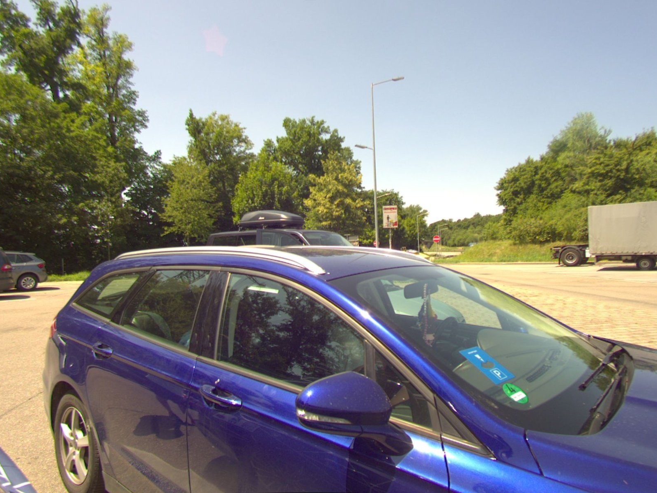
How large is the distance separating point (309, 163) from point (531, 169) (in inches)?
1428

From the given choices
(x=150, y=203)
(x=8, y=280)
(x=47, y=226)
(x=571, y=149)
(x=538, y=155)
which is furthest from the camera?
(x=538, y=155)

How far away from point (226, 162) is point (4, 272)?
123ft

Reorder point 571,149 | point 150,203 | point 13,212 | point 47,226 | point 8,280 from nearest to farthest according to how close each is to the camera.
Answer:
point 8,280
point 13,212
point 47,226
point 150,203
point 571,149

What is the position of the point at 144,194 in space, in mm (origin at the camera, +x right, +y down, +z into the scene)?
(-17423, -4827, 38100)

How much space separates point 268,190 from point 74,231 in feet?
48.2

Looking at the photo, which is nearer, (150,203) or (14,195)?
(14,195)

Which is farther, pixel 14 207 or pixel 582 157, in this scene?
pixel 582 157

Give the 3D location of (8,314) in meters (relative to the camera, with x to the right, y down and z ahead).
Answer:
(-7.88, 1.62, 9.80)

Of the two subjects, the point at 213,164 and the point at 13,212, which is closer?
the point at 13,212

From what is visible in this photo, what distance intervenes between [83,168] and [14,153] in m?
3.83

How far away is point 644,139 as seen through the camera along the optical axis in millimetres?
41360

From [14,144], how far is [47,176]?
433 centimetres

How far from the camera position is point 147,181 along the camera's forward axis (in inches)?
1518

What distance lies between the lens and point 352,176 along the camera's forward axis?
24.5 m

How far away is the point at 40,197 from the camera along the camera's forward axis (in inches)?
1045

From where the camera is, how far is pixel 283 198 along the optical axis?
3480cm

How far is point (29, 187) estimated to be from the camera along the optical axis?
25181 mm

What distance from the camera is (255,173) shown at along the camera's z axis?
3519cm

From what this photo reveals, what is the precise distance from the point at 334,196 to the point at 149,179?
76.1 feet

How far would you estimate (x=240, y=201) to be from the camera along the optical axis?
34847 millimetres

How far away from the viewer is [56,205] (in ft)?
79.9

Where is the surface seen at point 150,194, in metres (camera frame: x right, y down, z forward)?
(-16.78, -4.78, 37.89)
